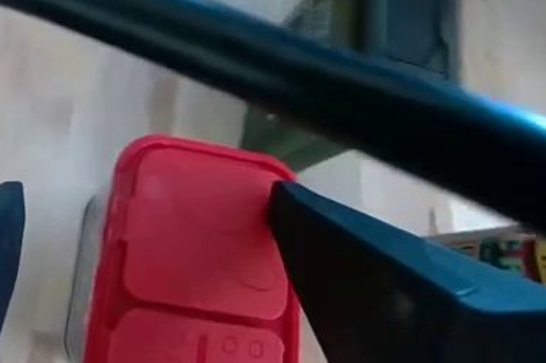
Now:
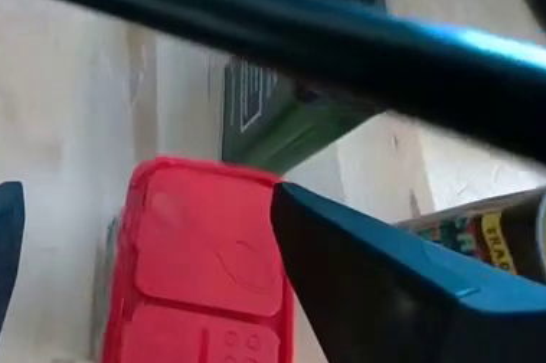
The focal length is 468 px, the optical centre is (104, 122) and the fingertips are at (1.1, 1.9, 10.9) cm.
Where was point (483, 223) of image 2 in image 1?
[537, 249]
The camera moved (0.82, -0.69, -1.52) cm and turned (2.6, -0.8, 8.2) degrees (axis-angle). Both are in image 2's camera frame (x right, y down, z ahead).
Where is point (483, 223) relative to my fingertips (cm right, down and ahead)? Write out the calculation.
In image 1: (537, 249)
Lens distortion: small
Without the rotation = (537, 249) rotated by (-2.6, 0.8, -8.2) degrees = (570, 208)
Shift in x = 570 - 483 = 87 px
Pixels from centre = 570 - 104 = 466 px
Depth = (focal length * move right - pixels from centre * move ahead) / shift = (468 * 0.82 - 466 * (-1.52)) / 87 = (383.76 - (-708.32)) / 87 = 1092.08 / 87 = 12.6 cm
Right of the camera = (x - centre x) * depth / focal length = (483 - 104) * 12.6 / 468 = 10.2 cm
Down from the camera = (y - centre y) * depth / focal length = (223 - 122) * 12.6 / 468 = 2.7 cm
Offset = (right, down, depth) - fingertips = (10.2, 2.7, 12.6) - (1.1, 1.9, 10.9) = (9.1, 0.8, 1.7) cm
Between the fingers? no
